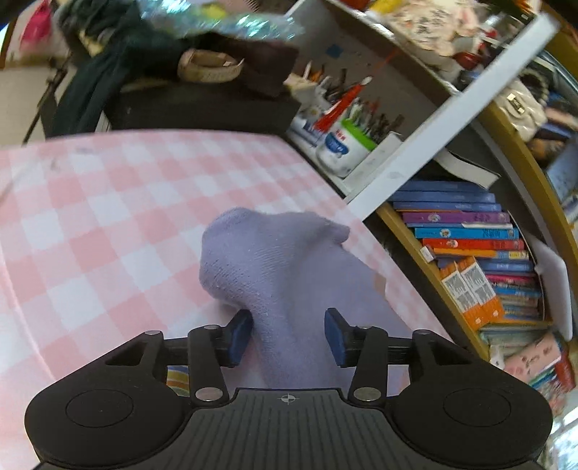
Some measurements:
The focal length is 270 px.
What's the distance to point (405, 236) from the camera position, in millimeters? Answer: 454 mm.
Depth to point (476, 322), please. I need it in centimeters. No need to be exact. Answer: 44 cm.
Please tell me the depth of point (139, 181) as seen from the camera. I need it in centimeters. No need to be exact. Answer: 18 cm.
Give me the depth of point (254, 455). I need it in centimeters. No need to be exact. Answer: 4 cm.
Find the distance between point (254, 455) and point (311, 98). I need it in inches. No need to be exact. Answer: 25 in.
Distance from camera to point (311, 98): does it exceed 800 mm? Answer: No.
